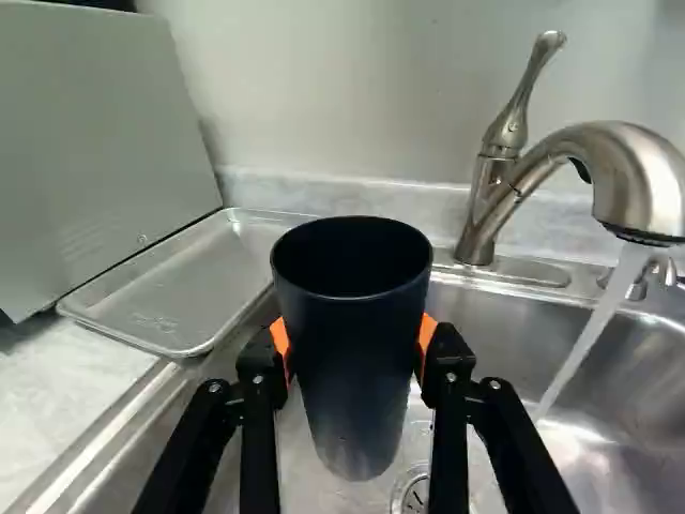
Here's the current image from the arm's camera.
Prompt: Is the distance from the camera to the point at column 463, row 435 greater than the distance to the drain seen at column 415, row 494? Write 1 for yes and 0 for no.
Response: 0

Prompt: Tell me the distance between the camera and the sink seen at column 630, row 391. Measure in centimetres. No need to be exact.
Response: about 32 cm

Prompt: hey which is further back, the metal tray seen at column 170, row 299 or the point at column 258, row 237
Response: the point at column 258, row 237

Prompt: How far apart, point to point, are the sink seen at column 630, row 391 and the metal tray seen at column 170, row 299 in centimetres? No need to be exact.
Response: about 62 cm

